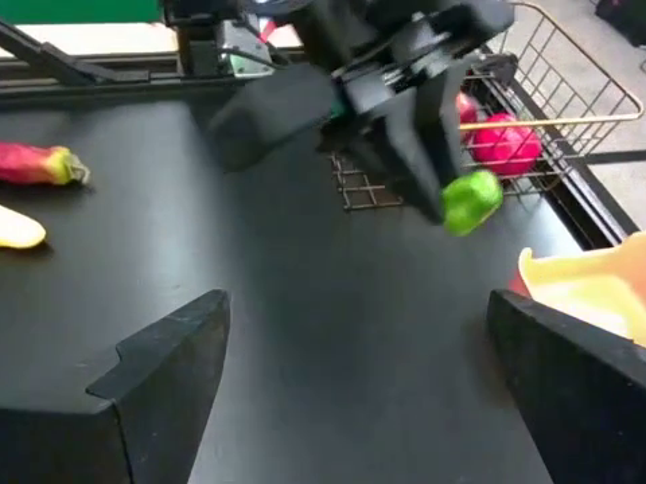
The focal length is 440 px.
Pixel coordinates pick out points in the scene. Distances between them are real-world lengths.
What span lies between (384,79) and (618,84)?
0.325 meters

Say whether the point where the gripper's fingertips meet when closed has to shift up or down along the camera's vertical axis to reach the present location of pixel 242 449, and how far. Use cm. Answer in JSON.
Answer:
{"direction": "down", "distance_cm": 12.2}

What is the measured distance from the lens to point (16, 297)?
1.144ft

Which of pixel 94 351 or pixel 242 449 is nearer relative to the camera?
pixel 242 449

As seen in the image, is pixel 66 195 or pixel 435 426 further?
pixel 66 195

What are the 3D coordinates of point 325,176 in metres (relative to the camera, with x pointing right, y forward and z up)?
(0.002, 0.465, 0.070)

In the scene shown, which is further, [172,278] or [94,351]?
[172,278]

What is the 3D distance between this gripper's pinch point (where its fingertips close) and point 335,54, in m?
0.146

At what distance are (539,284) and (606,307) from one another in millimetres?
66

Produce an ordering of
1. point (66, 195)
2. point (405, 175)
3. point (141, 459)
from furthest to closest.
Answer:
point (66, 195), point (405, 175), point (141, 459)

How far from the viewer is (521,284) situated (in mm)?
340

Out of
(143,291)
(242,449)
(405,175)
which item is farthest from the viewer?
(143,291)

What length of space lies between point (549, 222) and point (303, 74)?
0.376 m

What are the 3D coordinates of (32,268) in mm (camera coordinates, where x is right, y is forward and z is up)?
(-243, 367, -22)

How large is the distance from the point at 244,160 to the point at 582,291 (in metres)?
0.353

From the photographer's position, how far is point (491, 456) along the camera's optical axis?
0.307 m

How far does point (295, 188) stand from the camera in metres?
0.451

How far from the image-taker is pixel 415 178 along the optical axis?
22.4cm

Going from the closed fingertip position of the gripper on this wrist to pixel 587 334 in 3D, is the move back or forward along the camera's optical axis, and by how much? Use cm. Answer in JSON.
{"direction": "back", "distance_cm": 3.1}

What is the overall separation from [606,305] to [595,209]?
113 millimetres

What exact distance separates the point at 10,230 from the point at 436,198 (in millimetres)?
346

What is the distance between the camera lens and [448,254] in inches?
16.36

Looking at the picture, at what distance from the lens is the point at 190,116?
0.507 m

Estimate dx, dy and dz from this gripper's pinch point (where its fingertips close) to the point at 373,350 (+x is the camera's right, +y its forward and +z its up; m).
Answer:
(0.028, 0.240, -0.068)

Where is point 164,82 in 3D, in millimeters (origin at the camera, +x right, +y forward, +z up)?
(-186, 515, 188)

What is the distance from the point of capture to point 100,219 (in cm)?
40.4

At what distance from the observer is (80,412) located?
5.5 cm
